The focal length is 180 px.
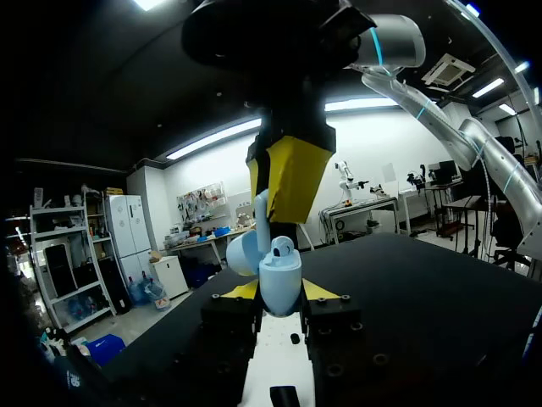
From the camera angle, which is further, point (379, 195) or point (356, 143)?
point (356, 143)

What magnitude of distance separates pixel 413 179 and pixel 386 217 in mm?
811

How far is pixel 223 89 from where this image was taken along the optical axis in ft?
8.048

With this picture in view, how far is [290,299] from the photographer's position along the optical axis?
0.088 m

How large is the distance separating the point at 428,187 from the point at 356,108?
6.567 feet

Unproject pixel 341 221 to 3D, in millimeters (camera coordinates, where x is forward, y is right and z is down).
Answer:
(2620, 884, 125)

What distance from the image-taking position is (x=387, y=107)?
274.1 centimetres

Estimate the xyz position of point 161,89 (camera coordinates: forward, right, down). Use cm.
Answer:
(186.5, -199.4, -202.4)

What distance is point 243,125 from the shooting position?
8.805ft

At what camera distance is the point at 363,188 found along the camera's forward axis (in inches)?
105.12

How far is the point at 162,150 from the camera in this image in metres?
2.987

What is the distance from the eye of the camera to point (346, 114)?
2876 mm

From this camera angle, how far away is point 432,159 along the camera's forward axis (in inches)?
102.87

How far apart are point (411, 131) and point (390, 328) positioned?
3.989 metres

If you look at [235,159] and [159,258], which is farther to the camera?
[235,159]

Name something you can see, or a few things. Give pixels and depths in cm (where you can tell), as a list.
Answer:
- small earbud (281, 246)
- light-blue earbud case (279, 287): 8.4 cm

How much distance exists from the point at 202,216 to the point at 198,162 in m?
1.139

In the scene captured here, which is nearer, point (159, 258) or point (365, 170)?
point (159, 258)
